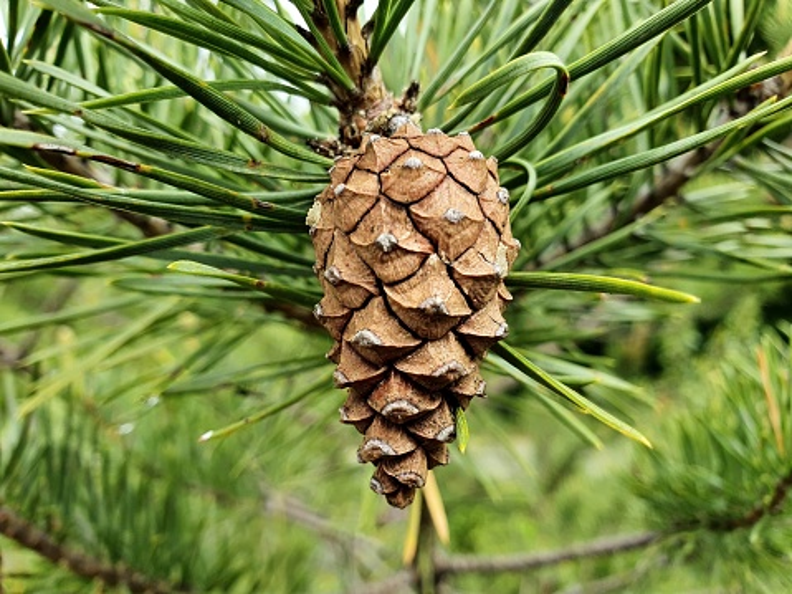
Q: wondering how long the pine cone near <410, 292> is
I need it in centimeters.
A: 4.8 cm
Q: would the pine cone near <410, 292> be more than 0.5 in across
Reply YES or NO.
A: YES
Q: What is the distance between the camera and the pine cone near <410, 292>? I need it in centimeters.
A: 15.1 cm
